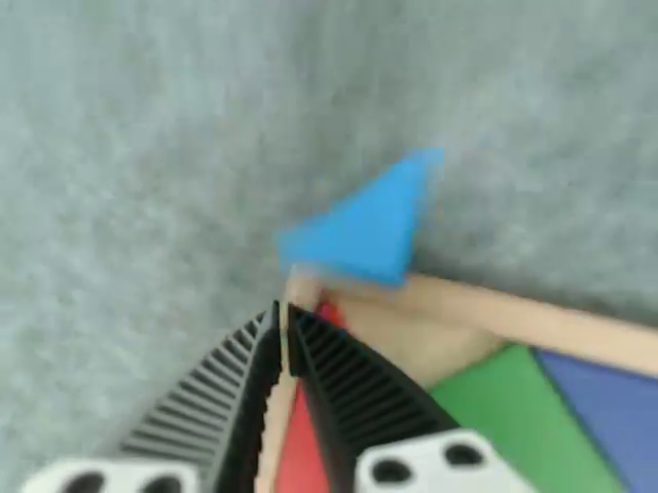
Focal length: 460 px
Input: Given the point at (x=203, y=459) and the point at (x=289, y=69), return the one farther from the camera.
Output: the point at (x=289, y=69)
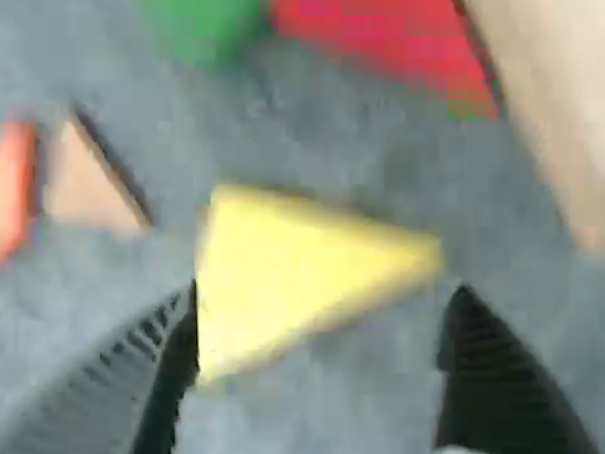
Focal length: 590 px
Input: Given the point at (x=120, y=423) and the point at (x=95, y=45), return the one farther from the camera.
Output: the point at (x=95, y=45)
